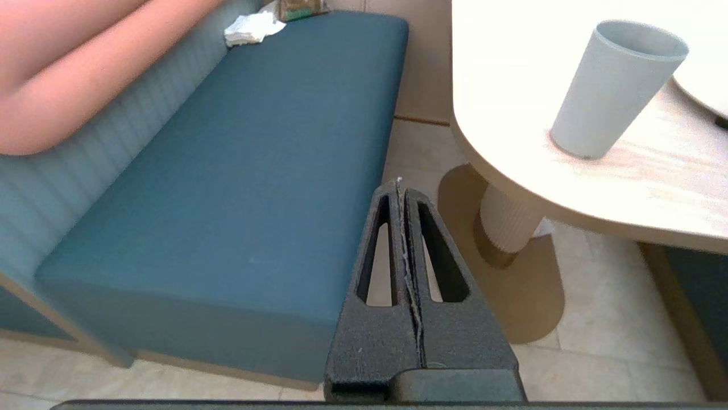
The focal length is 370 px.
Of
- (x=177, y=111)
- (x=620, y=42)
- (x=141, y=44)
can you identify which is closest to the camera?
(x=620, y=42)

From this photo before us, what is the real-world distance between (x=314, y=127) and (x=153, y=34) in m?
0.338

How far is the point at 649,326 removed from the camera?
41.01 inches

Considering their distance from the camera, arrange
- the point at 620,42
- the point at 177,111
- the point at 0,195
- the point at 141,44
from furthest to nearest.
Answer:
the point at 177,111
the point at 141,44
the point at 0,195
the point at 620,42

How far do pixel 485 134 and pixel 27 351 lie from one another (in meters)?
1.157

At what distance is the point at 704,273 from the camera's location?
0.967 meters

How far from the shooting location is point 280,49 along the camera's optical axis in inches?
41.12

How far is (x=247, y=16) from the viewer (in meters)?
1.129

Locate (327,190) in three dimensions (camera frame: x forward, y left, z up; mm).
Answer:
(685, 67, 39)

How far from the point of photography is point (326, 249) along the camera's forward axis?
1.973 feet

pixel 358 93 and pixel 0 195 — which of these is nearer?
pixel 0 195

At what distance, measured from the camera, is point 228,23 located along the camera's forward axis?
41.18 inches

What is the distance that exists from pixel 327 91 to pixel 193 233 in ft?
1.584

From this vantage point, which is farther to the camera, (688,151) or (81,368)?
(81,368)

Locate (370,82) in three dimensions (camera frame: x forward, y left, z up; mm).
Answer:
(938, -19, 329)

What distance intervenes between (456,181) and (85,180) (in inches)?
43.47

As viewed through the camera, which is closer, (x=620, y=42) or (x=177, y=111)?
(x=620, y=42)

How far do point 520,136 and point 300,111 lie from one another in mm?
573

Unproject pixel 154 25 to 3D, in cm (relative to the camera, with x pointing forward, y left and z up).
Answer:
(66.3, 38.0, 34.0)

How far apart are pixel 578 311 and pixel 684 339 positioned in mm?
278

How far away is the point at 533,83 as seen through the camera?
0.460 metres

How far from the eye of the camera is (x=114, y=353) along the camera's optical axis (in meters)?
0.783

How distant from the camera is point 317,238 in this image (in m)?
0.613
